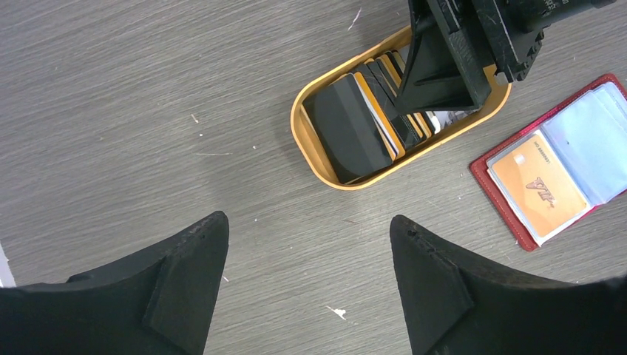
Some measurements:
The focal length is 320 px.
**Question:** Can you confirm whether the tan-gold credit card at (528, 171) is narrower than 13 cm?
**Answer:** Yes.

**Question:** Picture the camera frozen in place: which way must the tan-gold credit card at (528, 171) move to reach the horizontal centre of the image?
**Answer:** Left.

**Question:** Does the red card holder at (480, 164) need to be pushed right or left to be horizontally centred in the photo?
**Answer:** Left.

